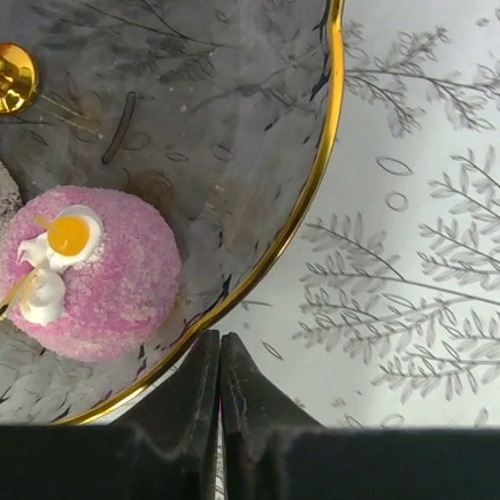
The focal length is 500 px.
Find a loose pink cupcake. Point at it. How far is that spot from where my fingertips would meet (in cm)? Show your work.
Where the fingertips would meet: pixel (220, 343), depth ≈ 14.9 cm
Loose pink cupcake: pixel (87, 270), depth ≈ 13.4 cm
Ahead = object depth - fingertip depth = 13.4 - 14.9 = -1.5 cm
Right of the fingertips ≈ -3.6 cm
Down from the fingertips ≈ -2.1 cm
Distance = √(ahead² + right² + down²) = √((-1.5)² + (-3.6)² + (-2.1)²) = 4.4 cm
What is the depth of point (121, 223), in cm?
14.0
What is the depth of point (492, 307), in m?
0.157
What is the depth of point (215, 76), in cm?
16.6
